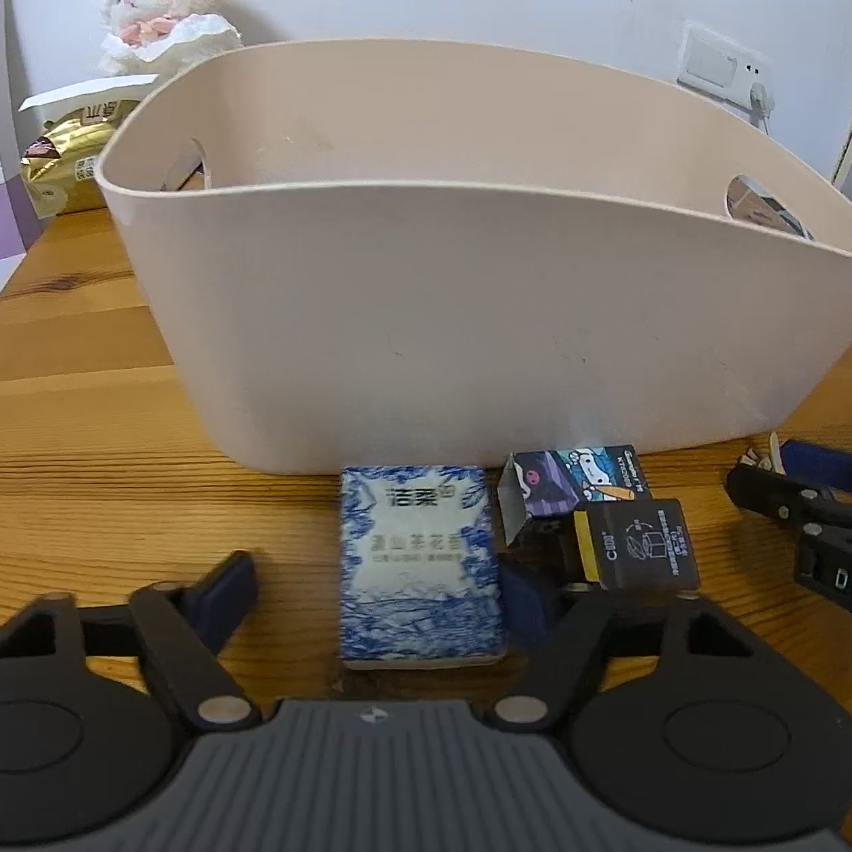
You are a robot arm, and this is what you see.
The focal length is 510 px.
Could a parallel gripper set to 0.1 meters close around the blue-and-white patterned packet at column 419, row 560? Write 1 for yes and 0 for no.
1
Depth comparison between the gold packet at column 59, row 163 and the blue-and-white patterned packet at column 419, row 560: which is farther?
The gold packet
What's the depth of the beige plastic bin at column 431, row 252 in this frame? I need it in meters.
About 0.094 meters
